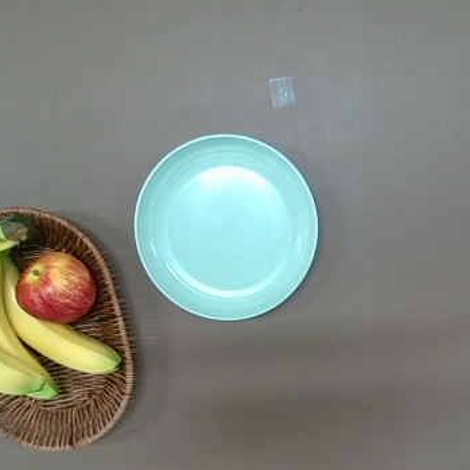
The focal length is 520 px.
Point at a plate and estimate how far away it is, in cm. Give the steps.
Pixel: (226, 218)
Edge pixels: (226, 135), (226, 319)
Span in pixels = 319 - 135 = 184 px
Physical span ≈ 19.9 cm
Depth = focal length × physical span / span in pixels = 520 × 19.9 / 184 = 56.2 cm
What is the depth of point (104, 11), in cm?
55.2
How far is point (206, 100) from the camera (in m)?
0.562
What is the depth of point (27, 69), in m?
0.566
